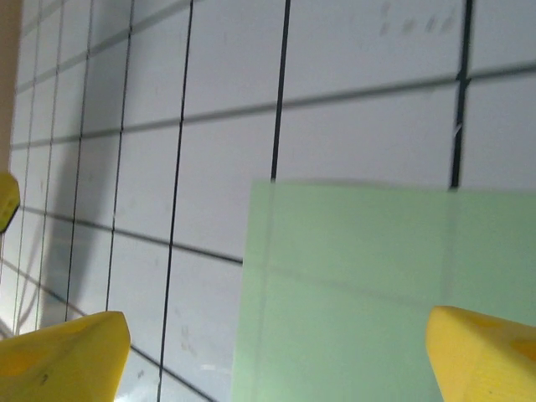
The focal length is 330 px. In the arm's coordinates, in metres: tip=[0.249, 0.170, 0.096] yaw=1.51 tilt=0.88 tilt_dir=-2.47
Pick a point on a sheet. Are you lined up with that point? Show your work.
Sheet: at (361, 285)
Going straight down, the gripper lands at: (384, 295)
Offset right in the image ~ -0.011 m
Offset up in the image ~ 0.004 m
Image right, in the arm's axes = (cos(yaw), sin(yaw)) = (cos(1.51), sin(1.51)) = (0.061, 0.998)
Image up, in the arm's axes = (-sin(yaw), cos(yaw)) = (-0.998, 0.061)
Move = offset right * image right + offset up * image up = -0.011 * (0.061, 0.998) + 0.004 * (-0.998, 0.061) = (-0.005, -0.011) m
Target = tip + move = (0.249, 0.170) + (-0.005, -0.011) = (0.244, 0.159) m
Distance to move = sqrt((-0.005)**2 + (-0.011)**2) = 0.012 m
Lined up (within 0.02 m)? 0.012 < 0.02, so yes
